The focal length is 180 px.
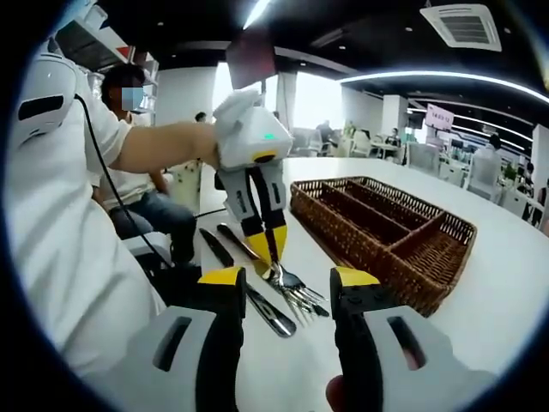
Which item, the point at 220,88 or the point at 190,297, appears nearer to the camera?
the point at 190,297

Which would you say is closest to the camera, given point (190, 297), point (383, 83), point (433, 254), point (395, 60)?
point (190, 297)

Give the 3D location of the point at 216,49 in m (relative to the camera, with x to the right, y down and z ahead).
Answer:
(-1.463, -3.130, 2.854)

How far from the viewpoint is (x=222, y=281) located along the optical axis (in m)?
0.079

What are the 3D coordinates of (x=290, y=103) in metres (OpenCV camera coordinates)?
(0.154, -2.086, 3.896)

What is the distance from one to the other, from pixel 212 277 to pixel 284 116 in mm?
4253

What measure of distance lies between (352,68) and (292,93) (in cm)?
164.5

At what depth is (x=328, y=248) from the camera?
25.5 cm

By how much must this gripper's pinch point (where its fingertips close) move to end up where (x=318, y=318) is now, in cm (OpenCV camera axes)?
(2.3, 6.9, 2.0)

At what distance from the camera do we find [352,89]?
14.311 ft

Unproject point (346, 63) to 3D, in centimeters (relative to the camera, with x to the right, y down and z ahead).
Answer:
(145.7, -301.5, 329.9)

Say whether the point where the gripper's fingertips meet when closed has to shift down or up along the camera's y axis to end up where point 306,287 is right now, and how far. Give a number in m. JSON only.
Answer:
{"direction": "down", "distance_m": 0.053}

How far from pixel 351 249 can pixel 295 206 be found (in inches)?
6.26

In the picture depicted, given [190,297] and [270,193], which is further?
[270,193]

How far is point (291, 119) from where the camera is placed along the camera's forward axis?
13.244ft

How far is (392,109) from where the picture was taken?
432.2cm

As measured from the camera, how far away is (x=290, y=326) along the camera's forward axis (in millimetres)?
137

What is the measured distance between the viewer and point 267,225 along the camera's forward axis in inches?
8.77

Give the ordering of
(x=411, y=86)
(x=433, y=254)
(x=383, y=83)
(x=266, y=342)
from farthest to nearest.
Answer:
1. (x=383, y=83)
2. (x=411, y=86)
3. (x=433, y=254)
4. (x=266, y=342)

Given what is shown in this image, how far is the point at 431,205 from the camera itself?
302mm

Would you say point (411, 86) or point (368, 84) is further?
point (368, 84)

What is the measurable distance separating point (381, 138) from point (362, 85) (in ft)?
6.783

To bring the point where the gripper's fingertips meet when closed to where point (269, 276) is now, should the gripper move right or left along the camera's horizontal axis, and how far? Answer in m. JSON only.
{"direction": "left", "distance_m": 0.028}

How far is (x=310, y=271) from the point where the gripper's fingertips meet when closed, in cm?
9.8

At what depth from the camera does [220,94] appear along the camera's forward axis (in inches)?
132.07

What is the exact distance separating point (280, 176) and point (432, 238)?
31.0 centimetres

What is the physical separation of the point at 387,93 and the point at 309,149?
3586 millimetres
